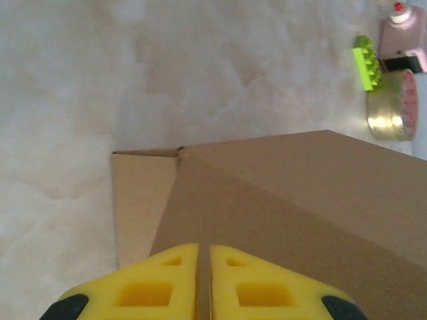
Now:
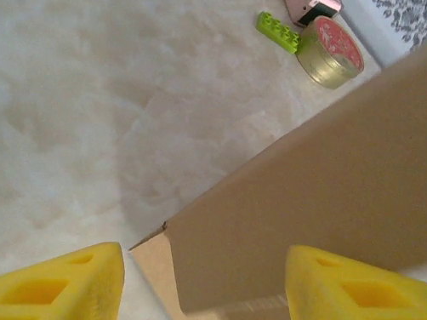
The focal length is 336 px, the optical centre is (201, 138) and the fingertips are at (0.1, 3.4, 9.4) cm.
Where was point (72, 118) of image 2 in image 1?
[186, 68]
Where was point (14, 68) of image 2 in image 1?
out of view
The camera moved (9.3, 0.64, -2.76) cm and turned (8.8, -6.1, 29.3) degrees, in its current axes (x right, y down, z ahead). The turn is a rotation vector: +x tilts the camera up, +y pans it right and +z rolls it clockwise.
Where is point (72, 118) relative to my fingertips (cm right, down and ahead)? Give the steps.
In image 1: (186, 68)
Lens distortion: small
Corrected for the turn = (186, 68) rotated by (-8.8, 6.1, -29.3) degrees = (201, 126)
Parallax in x = 201 - 72 = 129 px
Pixels from centre = 201 - 201 = 0 px
Depth = (focal length · move right - pixels from centre · move ahead) / parallax = (336 · 9.3 - 0 · (-2.76)) / 129 = (3124.8 - 0) / 129 = 3124.8 / 129 = 24.2 cm
Right of the camera = (x - centre x) · depth / focal length = (72 - 201) · 24.2 / 336 = -9.3 cm
Down from the camera = (y - centre y) · depth / focal length = (118 - 138) · 24.2 / 336 = -1.4 cm
From the fingertips = (right, down, depth) - fingertips = (-9.3, -1.4, 24.2) - (0.1, 3.4, 9.4) = (-9.4, -4.8, 14.8) cm
If I closed now, would that point be between the fingertips? no
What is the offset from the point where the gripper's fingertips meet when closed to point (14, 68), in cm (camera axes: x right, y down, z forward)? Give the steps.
In image 1: out of view, so can't triangulate
Estimated depth ≈ 23.5 cm
Right of the camera ≈ -13.2 cm
Down from the camera ≈ -5.0 cm
From the fingertips = (right, down, depth) - fingertips = (-13.2, -5.0, 23.5) - (0.1, 3.4, 9.4) = (-13.3, -8.4, 14.1) cm
If I closed now, would that point be between the fingertips? no
